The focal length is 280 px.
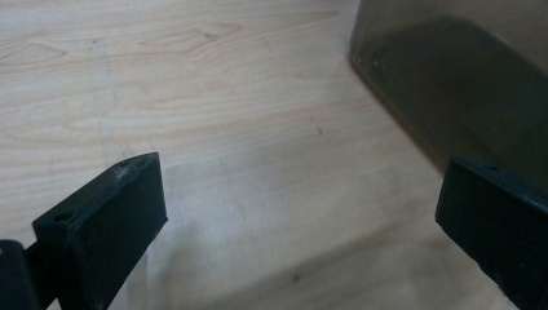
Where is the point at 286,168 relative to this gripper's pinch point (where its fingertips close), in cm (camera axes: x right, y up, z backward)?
(-0.4, 0.1, -1.7)

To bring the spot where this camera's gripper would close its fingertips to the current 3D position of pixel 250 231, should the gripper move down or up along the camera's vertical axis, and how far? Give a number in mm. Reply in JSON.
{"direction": "down", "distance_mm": 24}

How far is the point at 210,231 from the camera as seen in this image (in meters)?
0.11

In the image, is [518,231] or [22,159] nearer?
[518,231]

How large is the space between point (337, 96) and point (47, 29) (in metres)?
0.17

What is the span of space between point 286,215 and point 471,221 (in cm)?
6.5

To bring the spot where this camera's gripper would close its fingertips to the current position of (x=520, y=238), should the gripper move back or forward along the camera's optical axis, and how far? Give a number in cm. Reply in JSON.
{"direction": "back", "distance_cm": 4.9}

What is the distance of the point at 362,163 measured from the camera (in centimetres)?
13.6

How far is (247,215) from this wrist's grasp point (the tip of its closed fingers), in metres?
0.03

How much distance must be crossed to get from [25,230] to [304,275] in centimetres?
10.8

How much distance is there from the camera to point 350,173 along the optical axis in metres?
0.13

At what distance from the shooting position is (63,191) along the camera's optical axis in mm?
115

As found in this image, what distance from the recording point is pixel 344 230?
0.12 m

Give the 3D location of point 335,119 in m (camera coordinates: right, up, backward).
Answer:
(0.032, 0.019, -0.148)

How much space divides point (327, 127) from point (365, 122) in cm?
2.2

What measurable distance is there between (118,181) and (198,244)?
49 millimetres

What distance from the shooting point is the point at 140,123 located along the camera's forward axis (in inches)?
5.34

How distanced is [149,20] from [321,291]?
7.13 inches

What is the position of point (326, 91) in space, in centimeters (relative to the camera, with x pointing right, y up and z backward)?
(3.0, 3.6, -15.9)

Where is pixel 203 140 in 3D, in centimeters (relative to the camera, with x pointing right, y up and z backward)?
(-3.4, 0.7, -13.4)

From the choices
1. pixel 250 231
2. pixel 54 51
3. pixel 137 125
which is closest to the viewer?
pixel 250 231

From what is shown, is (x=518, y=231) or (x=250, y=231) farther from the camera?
(x=250, y=231)

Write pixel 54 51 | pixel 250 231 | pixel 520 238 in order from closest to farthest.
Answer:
pixel 520 238 → pixel 250 231 → pixel 54 51

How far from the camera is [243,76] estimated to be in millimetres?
158

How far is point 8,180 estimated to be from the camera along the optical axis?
115mm

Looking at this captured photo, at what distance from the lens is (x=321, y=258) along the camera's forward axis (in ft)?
0.36

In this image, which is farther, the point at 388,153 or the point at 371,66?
the point at 371,66
